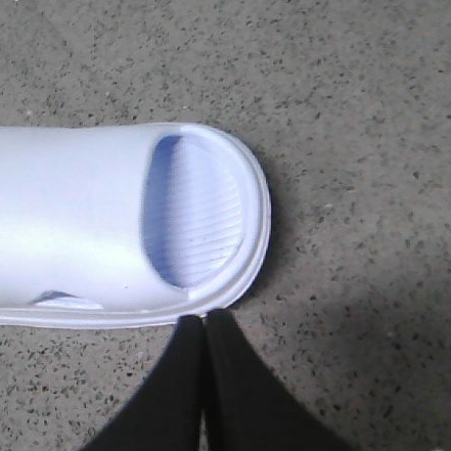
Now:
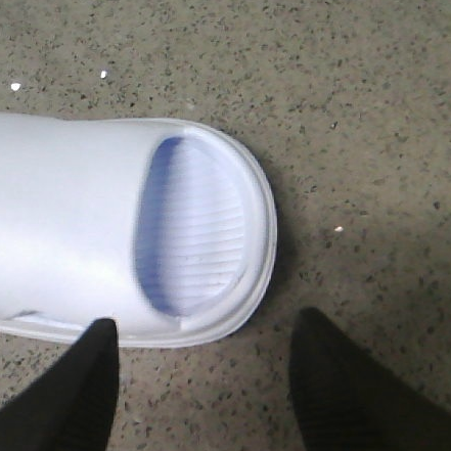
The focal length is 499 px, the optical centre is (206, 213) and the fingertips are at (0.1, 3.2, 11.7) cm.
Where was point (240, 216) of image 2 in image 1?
[237, 196]
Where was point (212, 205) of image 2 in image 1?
[211, 191]
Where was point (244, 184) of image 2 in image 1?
[239, 169]
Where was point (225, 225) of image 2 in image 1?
[224, 207]
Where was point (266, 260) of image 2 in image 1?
[262, 229]
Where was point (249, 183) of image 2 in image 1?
[243, 168]
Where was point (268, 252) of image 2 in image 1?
[263, 222]
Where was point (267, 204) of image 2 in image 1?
[260, 183]
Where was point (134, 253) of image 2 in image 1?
[142, 233]
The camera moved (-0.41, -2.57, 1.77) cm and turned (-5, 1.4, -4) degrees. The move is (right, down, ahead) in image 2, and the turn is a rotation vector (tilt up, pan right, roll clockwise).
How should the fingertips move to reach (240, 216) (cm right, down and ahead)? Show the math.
In image 1: (237, 196)
Lens distortion: small
With the camera's turn undone = (237, 196) rotated by (5, -1.4, 4) degrees = (228, 154)
Shift in y = 154 - 216 = -62 px
Pixels from centre = 154 - 213 = -59 px
Depth = (focal length · move down - pixels from centre · move ahead) / shift = (499 · (-2.57) - (-59) · 1.77) / (-62) = (-1282.43 - (-104.43)) / (-62) = -1178 / (-62) = 19.0 cm
Right of the camera = (x - centre x) · depth / focal length = (240 - 206) · 19.0 / 499 = 1.3 cm
Down from the camera = (y - centre y) · depth / focal length = (216 - 213) · 19.0 / 499 = 0.1 cm
From the fingertips = (right, down, depth) - fingertips = (1.3, 0.1, 19.0) - (0.1, 3.2, 11.7) = (1.2, -3.1, 7.3) cm
If I closed now, would that point be between the fingertips? no
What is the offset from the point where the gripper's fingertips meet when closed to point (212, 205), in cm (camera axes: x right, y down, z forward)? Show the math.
In image 1: (211, 191)
Lens distortion: small
With the camera's turn undone = (211, 191) rotated by (5, -1.4, 4) degrees = (202, 147)
Shift in y = 147 - 205 = -58 px
Pixels from centre = 147 - 213 = -66 px
Depth = (focal length · move down - pixels from centre · move ahead) / shift = (499 · (-2.57) - (-66) · 1.77) / (-58) = (-1282.43 - (-116.82)) / (-58) = -1165.61 / (-58) = 20.1 cm
Right of the camera = (x - centre x) · depth / focal length = (212 - 206) · 20.1 / 499 = 0.2 cm
Down from the camera = (y - centre y) · depth / focal length = (205 - 213) · 20.1 / 499 = -0.3 cm
From the fingertips = (right, down, depth) - fingertips = (0.2, -0.3, 20.1) - (0.1, 3.2, 11.7) = (0.1, -3.5, 8.4) cm
If I closed now, would that point be between the fingertips? no
